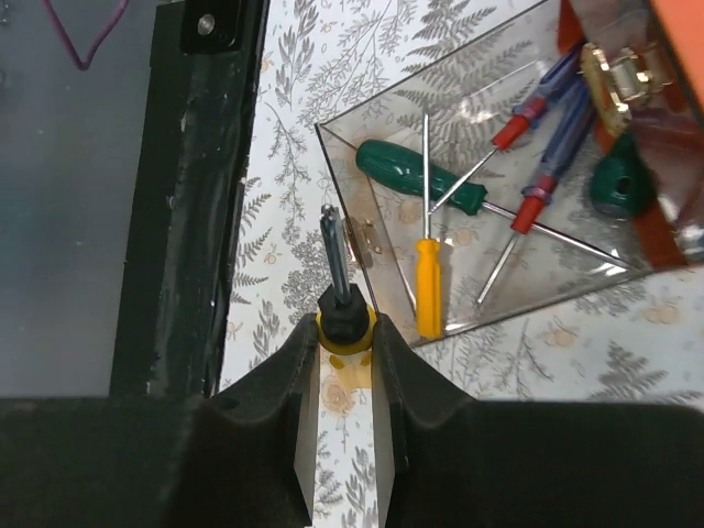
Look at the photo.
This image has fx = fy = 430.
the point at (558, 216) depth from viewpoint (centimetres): 28.6
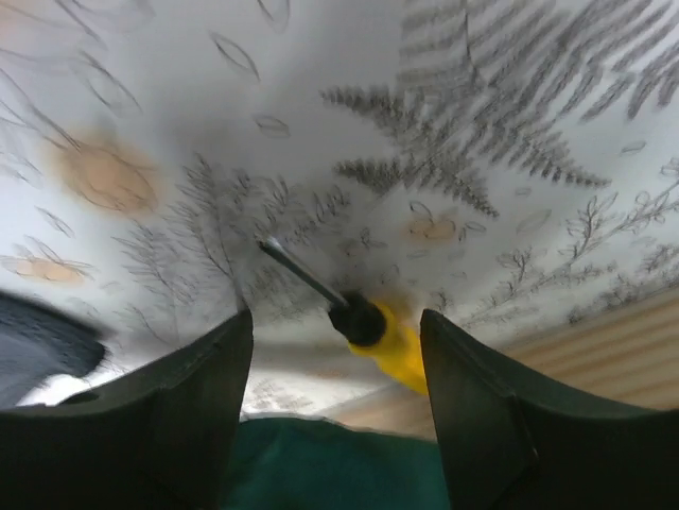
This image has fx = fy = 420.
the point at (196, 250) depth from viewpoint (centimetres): 11.3
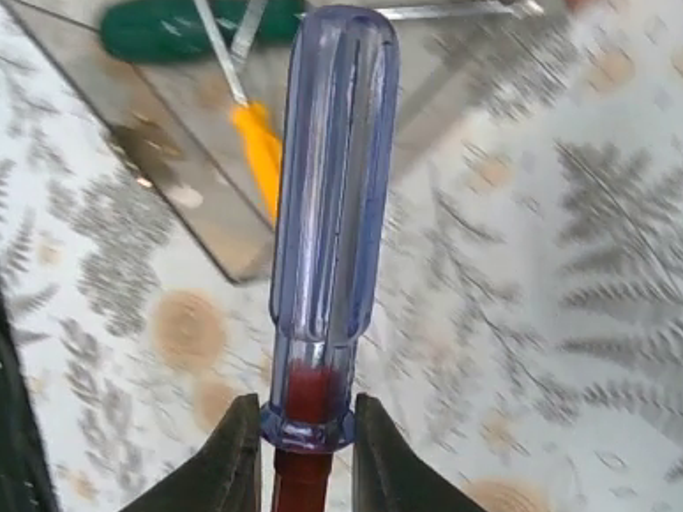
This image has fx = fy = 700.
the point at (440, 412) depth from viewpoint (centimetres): 30.1
